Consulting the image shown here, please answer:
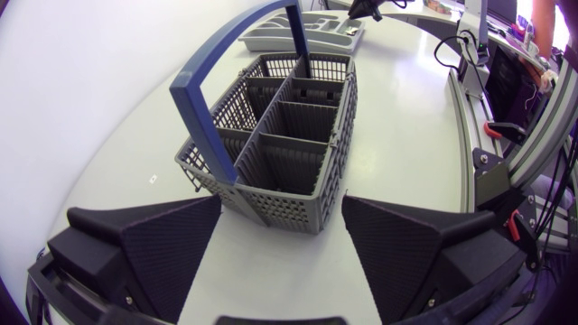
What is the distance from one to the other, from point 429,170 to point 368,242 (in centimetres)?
25.4

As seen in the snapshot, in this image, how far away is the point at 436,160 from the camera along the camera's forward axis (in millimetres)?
254

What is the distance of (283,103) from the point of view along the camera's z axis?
233 mm

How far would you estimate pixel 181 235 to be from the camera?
6.4 cm

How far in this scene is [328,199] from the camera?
178 mm

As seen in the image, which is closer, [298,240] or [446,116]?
[298,240]

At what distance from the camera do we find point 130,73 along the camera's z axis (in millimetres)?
531

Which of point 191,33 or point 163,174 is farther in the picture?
point 191,33

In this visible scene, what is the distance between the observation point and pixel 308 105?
22.1cm

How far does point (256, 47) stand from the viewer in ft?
1.931

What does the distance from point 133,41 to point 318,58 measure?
639mm

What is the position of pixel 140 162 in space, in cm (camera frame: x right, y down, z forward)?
(-31.7, 3.5, 38.5)

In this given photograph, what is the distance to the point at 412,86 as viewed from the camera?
0.370 meters

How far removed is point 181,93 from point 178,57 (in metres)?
0.748

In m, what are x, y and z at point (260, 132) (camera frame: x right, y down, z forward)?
(-0.020, -0.015, 0.208)

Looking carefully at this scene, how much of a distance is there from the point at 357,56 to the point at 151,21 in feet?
2.293
